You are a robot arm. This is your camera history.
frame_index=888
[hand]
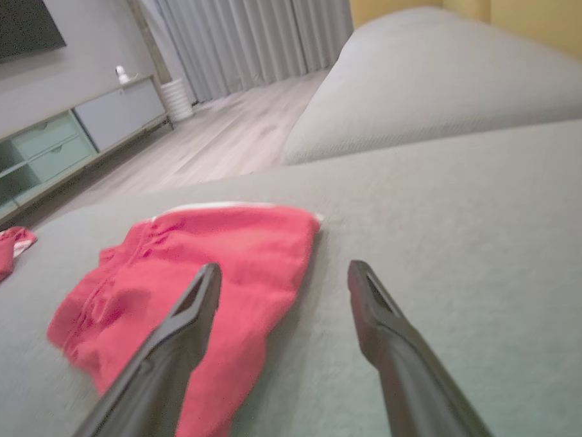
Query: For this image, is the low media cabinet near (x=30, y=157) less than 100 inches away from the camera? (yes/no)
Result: Yes.
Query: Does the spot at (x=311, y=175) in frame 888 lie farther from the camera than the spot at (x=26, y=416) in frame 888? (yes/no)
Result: Yes.
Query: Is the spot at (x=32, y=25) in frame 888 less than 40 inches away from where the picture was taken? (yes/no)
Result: No.
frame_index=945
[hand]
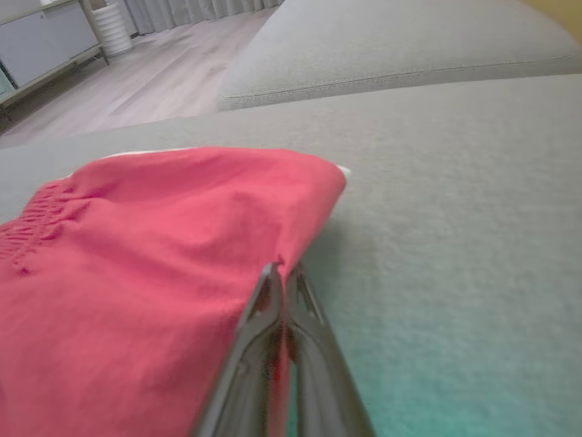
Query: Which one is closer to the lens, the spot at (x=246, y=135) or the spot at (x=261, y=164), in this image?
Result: The spot at (x=261, y=164) sits closer.
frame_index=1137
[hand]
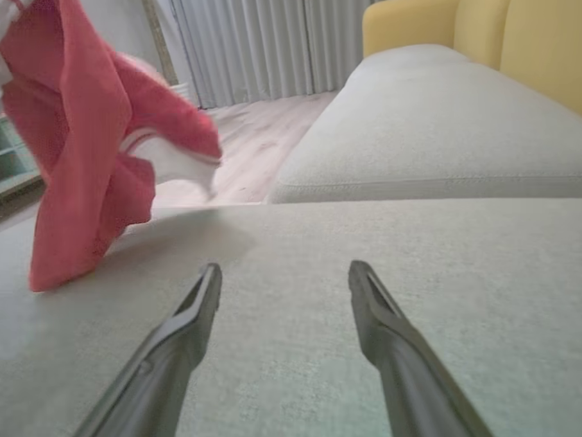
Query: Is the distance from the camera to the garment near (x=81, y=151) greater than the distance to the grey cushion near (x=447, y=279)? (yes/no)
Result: Yes.
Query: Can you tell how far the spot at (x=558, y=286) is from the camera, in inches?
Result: Close to 7.4 inches.
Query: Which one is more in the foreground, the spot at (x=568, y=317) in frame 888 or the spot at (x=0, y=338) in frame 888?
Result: It looks like the spot at (x=568, y=317) in frame 888 is nearer.
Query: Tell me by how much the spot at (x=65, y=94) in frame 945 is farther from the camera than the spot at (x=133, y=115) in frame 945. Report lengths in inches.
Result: It's 23.6 inches farther away.
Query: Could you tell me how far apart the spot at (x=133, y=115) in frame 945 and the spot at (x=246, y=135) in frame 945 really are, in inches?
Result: They're about 61.4 inches apart.
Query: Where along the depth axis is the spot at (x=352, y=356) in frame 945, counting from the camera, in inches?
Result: Maybe 4.5 inches.
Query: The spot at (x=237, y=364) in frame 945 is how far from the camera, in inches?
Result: 2.5 inches, roughly.
